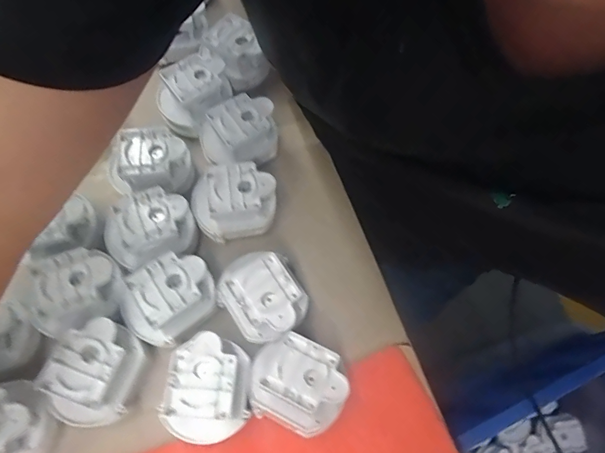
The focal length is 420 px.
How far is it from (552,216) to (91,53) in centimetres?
22.4

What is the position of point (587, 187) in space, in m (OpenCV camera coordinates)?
(0.132, -0.018, 0.192)

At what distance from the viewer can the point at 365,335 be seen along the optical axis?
13.34 inches

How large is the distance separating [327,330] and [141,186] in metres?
0.19

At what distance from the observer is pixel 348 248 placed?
0.37 metres

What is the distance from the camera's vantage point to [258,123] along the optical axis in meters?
0.36

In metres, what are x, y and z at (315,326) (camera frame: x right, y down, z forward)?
(0.011, 0.083, 0.343)

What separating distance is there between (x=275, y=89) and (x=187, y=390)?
0.986ft

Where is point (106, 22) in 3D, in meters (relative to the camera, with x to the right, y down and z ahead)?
(-0.079, -0.082, 0.167)

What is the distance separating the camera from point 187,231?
1.118 ft

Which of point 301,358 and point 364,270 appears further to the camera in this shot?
point 364,270

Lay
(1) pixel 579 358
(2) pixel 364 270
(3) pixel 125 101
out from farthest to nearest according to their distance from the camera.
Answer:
(1) pixel 579 358 > (2) pixel 364 270 > (3) pixel 125 101

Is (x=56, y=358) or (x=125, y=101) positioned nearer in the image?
(x=125, y=101)

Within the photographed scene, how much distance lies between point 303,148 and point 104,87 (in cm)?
25.0

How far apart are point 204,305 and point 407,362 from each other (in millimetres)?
165

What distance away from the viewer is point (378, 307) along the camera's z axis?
1.152 feet

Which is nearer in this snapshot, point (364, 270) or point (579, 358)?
point (364, 270)

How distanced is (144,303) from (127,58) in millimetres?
177

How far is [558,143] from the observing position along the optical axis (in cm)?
18.8

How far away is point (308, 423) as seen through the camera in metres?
0.28

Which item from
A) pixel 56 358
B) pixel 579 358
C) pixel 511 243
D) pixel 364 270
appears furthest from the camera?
pixel 579 358

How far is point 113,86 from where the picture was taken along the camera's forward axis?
0.604ft

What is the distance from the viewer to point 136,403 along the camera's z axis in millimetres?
312
